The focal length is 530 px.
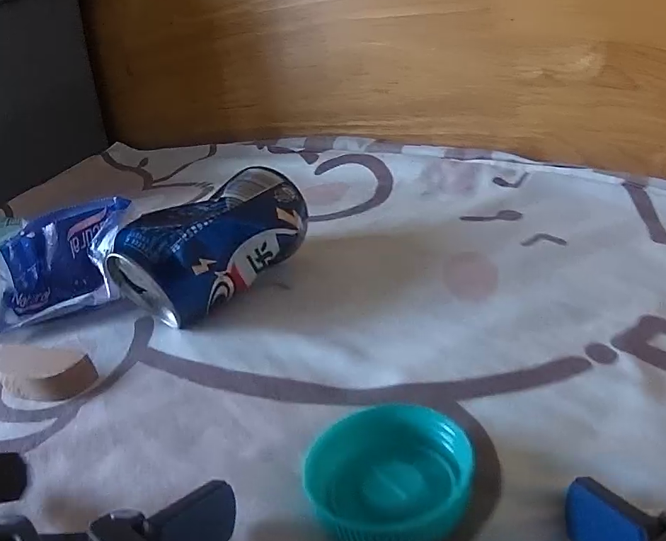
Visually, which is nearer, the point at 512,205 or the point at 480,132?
the point at 512,205

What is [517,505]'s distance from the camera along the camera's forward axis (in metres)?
0.14

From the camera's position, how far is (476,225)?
0.31 metres

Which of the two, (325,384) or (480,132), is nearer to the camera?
(325,384)

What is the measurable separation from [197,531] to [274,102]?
0.47 meters

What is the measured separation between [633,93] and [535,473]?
10.92 inches

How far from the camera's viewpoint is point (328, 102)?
1.550 ft

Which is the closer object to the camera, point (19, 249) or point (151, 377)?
point (151, 377)

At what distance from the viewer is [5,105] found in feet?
1.93

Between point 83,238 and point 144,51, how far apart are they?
406 mm

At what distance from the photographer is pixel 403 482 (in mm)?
150

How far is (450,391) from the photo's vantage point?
0.19m

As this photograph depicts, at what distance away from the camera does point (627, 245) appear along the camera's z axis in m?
0.26

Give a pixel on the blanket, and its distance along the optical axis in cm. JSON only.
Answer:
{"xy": [606, 303], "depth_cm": 21.8}

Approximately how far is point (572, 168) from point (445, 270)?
0.503 ft

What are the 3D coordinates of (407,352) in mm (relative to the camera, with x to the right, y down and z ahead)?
(30, 34, 212)

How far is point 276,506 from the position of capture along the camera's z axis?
15.4 cm

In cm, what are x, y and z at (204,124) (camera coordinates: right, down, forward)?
(-15.4, -17.4, 59.7)
